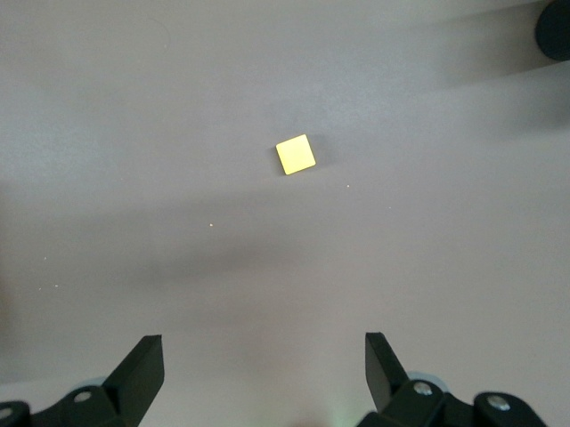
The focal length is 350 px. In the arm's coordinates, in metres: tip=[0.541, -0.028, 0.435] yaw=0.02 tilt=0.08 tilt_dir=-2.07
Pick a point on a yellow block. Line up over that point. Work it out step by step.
Yellow block: at (296, 155)
Going straight down, the gripper lands at: (288, 203)
Error right in the picture ≈ 0.015 m
Error up in the picture ≈ 0.083 m
Picture right, in the arm's axes = (cos(yaw), sin(yaw)) = (cos(0.02), sin(0.02)) = (1.000, 0.020)
Picture up, in the arm's axes = (-sin(yaw), cos(yaw)) = (-0.020, 1.000)
Move = error right × picture right + error up × picture up = 0.015 × (1.000, 0.020) + 0.083 × (-0.020, 1.000) = (0.013, 0.083) m
Goal = tip + move = (0.541, -0.028) + (0.013, 0.083) = (0.554, 0.055) m
Distance to move = √(0.013² + 0.083²) = 0.084 m
Lined up before moving (within 0.02 m)? 0.084 ≥ 0.02, so no
